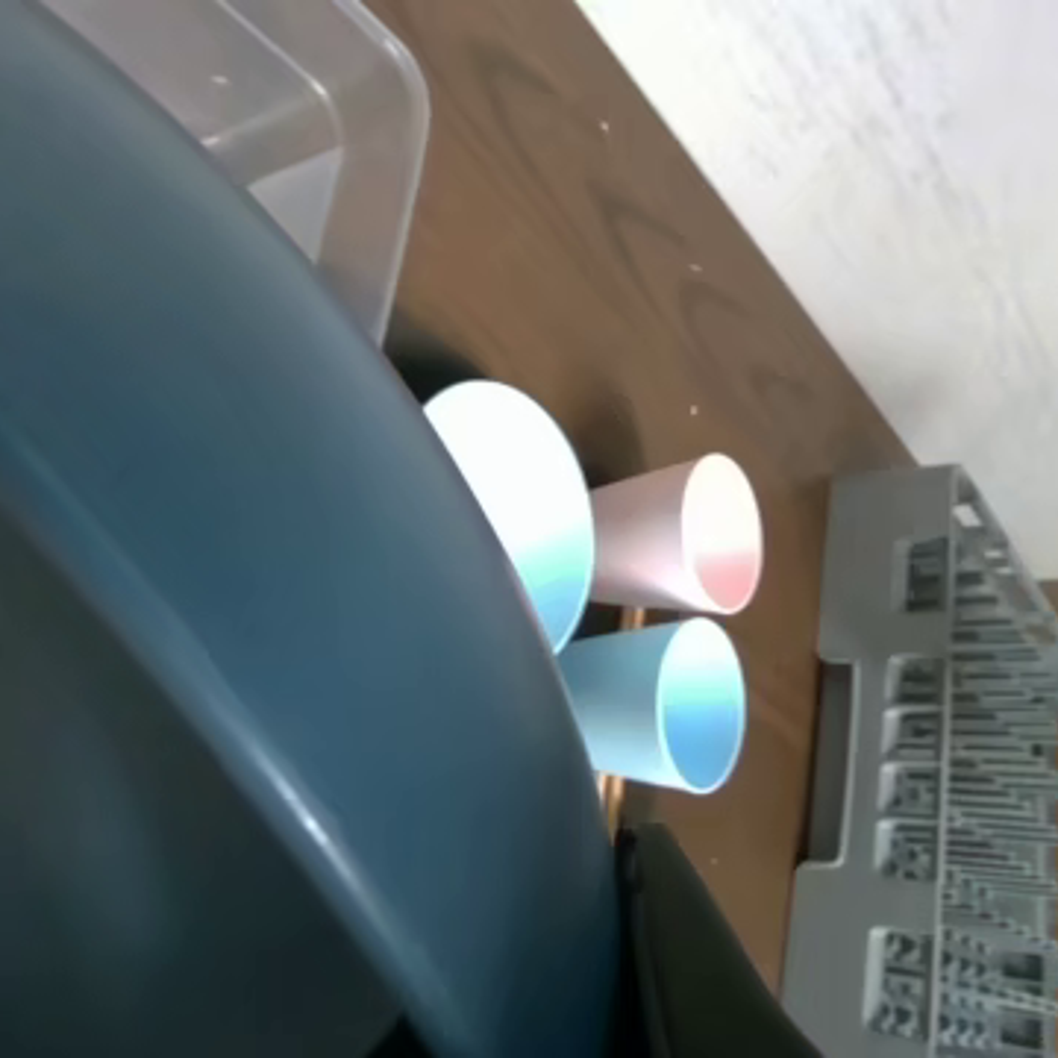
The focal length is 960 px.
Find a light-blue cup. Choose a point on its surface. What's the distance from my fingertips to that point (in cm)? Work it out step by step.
Where the fingertips would meet: at (582, 869), depth: about 9.5 cm
Light-blue cup: at (653, 677), depth: about 40.6 cm
Forward = object depth - fingertip depth = 40.6 - 9.5 = 31.1 cm
Right of the fingertips: about 2.7 cm
Down from the fingertips: about 2.8 cm
Distance = sqrt(forward^2 + right^2 + down^2) = sqrt(31.1^2 + 2.7^2 + 2.8^2) = 31.3 cm
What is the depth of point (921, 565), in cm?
72.1
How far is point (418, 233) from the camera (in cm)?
43.5
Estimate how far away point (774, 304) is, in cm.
74.2
